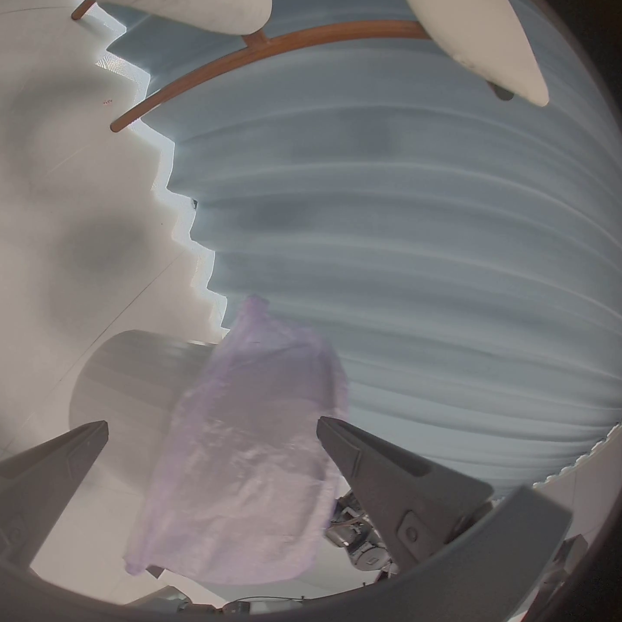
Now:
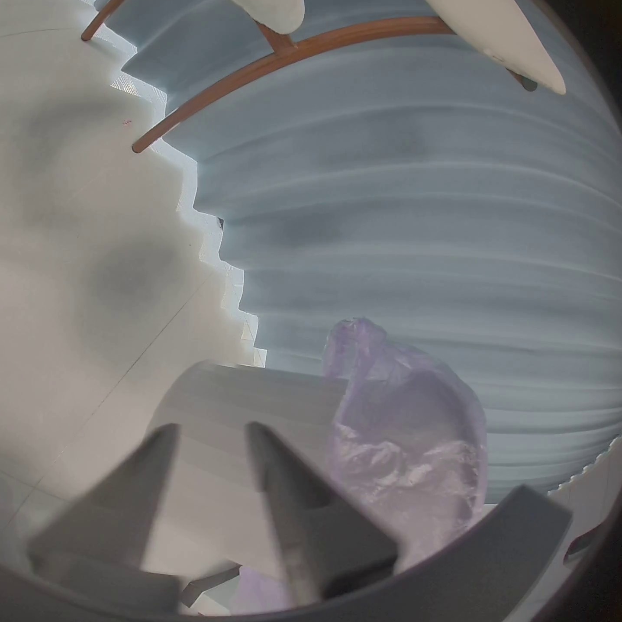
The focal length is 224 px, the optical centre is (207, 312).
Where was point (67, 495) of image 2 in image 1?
hidden
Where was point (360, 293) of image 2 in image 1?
[322, 282]
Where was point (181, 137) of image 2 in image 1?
[159, 119]
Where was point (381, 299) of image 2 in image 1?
[342, 289]
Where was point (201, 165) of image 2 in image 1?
[178, 147]
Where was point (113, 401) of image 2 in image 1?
[80, 369]
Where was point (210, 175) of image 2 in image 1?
[184, 158]
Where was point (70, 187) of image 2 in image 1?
[47, 164]
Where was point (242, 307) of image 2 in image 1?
[211, 287]
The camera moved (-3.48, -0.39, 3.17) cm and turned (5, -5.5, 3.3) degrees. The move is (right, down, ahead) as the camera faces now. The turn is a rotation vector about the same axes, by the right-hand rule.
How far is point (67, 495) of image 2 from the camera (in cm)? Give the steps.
Match in image 1: hidden, so can't triangulate
Estimated depth: about 35.3 cm
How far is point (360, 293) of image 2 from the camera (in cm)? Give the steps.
Match in image 1: (322, 282)
Lens distortion: too large to triangulate
Estimated depth: about 53.4 cm
